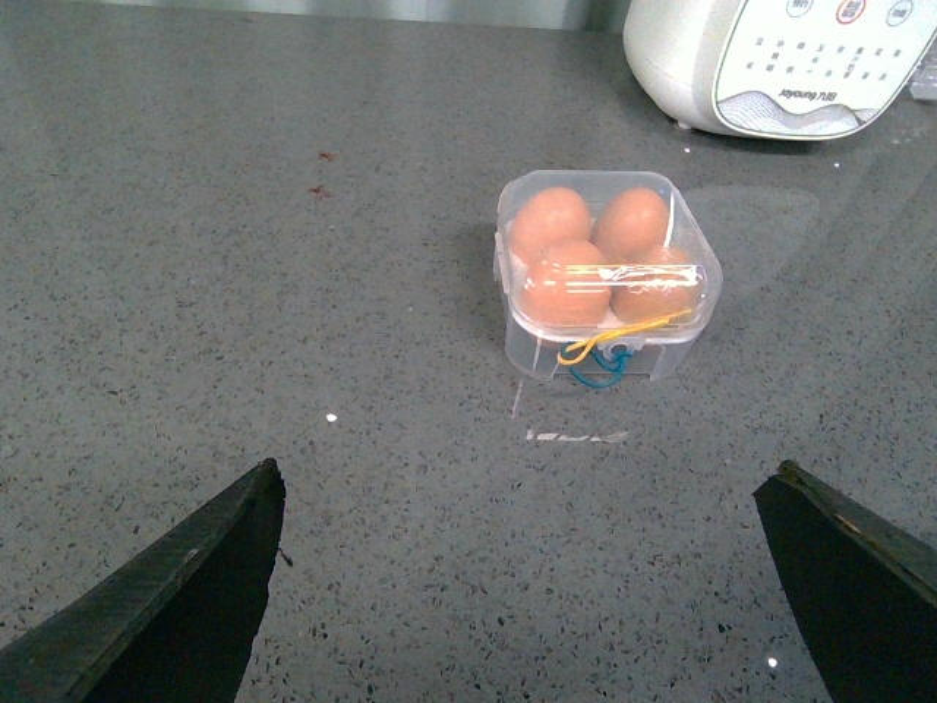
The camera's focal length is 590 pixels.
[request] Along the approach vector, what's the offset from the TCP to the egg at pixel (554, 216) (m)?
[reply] About 0.206 m
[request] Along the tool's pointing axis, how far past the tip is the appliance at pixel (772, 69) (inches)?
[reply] About 15.2 in
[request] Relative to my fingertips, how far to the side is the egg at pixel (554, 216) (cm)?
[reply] Right 3.4 cm
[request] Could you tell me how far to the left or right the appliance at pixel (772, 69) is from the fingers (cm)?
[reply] Right 21.0 cm
